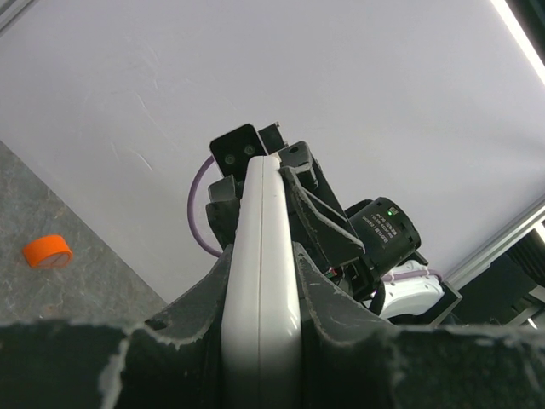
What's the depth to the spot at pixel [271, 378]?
around 0.068 metres
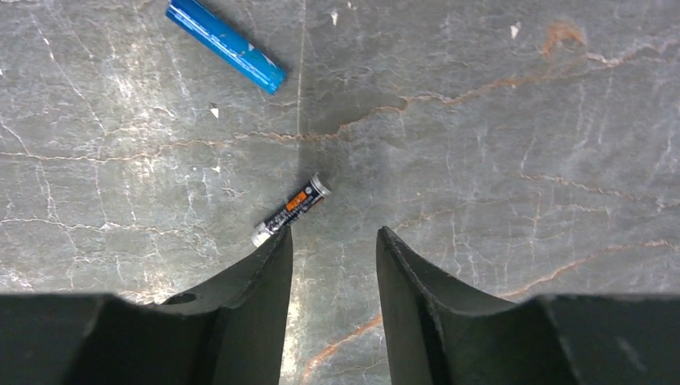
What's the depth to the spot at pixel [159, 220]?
around 0.152 metres
